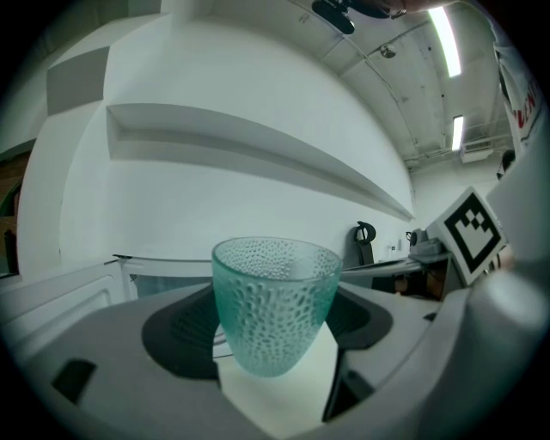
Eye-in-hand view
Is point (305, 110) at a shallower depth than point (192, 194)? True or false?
false
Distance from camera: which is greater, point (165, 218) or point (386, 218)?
point (386, 218)
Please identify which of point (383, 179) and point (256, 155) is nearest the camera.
point (256, 155)
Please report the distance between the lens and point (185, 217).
about 0.429 m
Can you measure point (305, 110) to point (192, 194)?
about 0.693 m
